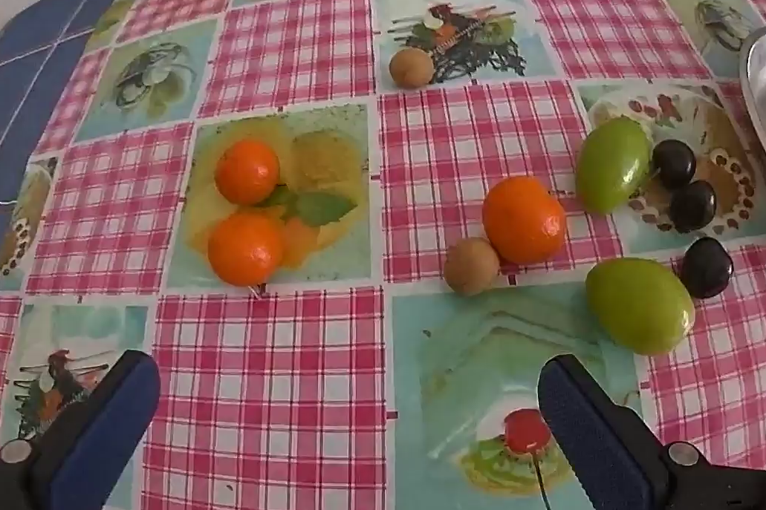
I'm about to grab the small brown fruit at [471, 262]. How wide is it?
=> Around 25 mm across.
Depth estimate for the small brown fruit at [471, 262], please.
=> 188 mm.
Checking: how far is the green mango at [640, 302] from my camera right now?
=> The green mango at [640, 302] sits about 156 mm away.
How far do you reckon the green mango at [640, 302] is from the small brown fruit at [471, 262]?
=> About 76 mm apart.
